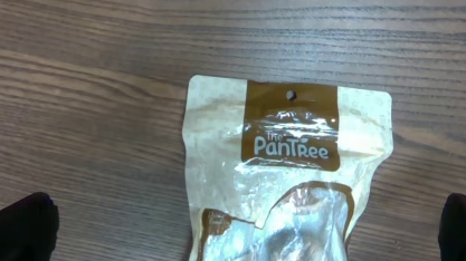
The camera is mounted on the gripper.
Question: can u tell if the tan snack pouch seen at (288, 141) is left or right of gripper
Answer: Right

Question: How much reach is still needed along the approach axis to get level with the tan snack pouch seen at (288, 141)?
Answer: 145 millimeters

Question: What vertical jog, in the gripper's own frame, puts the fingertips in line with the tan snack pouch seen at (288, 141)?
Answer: 78 millimeters down

